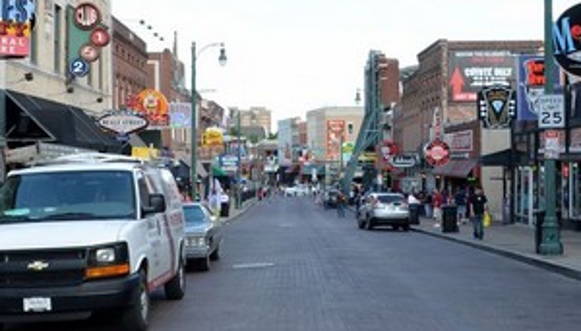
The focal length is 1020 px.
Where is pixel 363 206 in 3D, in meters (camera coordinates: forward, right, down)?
(42.71, 3.03, 1.68)

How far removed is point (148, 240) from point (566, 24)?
1410cm

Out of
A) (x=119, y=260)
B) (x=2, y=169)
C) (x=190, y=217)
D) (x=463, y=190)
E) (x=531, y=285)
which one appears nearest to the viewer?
(x=119, y=260)

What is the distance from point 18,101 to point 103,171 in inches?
601

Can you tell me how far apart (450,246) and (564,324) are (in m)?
16.6

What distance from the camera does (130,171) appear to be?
12841mm

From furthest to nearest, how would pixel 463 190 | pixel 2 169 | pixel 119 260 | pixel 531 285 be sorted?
pixel 463 190 → pixel 2 169 → pixel 531 285 → pixel 119 260

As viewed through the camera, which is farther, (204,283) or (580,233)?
(580,233)

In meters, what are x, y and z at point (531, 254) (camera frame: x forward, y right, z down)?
(23.30, 5.50, 2.03)

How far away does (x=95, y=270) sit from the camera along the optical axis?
11.2 meters

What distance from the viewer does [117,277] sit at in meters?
11.3

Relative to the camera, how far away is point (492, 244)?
2751 cm

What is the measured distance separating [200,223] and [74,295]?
33.6ft

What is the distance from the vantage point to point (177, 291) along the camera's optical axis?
15.3 m

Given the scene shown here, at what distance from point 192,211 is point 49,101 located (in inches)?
414

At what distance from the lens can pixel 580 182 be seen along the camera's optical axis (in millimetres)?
34199

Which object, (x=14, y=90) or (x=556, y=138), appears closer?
(x=556, y=138)

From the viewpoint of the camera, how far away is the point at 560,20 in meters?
23.4

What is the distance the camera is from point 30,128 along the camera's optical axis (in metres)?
27.7

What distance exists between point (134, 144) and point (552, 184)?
22611 mm

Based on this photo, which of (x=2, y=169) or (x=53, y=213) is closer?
(x=53, y=213)

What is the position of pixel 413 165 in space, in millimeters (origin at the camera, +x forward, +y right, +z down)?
(71334, 8589, -5)

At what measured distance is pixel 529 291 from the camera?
54.3ft
